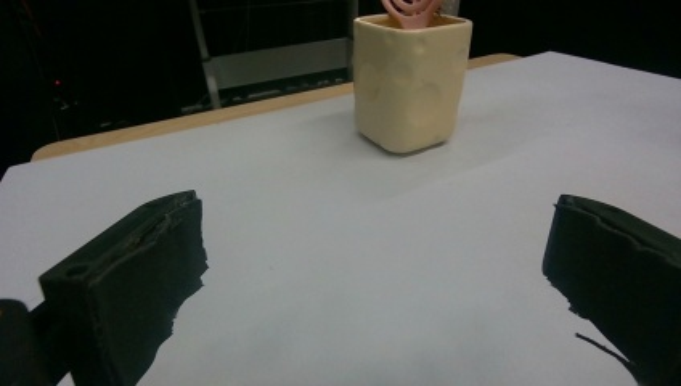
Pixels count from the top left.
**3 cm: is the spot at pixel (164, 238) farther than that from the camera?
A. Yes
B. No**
A

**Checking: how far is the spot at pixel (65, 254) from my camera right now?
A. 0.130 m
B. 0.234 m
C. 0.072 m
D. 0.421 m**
B

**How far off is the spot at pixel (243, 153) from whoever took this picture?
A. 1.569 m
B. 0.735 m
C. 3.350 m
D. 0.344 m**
D

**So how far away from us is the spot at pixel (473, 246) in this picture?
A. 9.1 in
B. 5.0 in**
A

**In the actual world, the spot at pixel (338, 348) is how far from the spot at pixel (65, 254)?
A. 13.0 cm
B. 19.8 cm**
B

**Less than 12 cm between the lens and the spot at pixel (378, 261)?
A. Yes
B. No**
B

